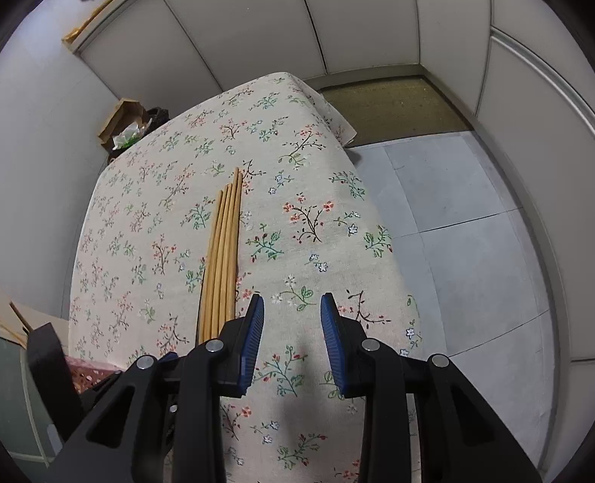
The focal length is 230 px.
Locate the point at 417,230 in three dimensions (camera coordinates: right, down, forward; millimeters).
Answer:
(294, -28, 518)

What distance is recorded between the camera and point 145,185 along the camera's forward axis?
1.179 ft

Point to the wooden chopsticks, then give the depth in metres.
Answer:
(222,255), 0.246 metres

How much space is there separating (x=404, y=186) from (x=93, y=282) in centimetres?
75.8

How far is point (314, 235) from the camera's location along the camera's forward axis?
0.745 ft

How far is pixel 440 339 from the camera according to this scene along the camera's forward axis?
41.1cm

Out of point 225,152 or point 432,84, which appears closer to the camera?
point 225,152

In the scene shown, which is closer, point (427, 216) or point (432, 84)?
point (427, 216)

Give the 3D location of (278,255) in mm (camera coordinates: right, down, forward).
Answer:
(-18, 14, 231)

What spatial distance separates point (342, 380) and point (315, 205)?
190 millimetres

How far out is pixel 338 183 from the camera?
24.4cm

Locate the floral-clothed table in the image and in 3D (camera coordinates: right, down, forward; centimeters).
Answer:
[303, 175], at (0.7, -7.4, 25.8)

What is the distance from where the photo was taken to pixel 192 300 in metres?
0.238

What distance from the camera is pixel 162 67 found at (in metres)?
0.572

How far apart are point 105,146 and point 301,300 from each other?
34.20 inches

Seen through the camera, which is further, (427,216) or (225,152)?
(427,216)

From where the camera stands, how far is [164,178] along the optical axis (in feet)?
1.125

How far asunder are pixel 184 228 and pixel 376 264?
239 mm

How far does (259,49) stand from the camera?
60.8cm
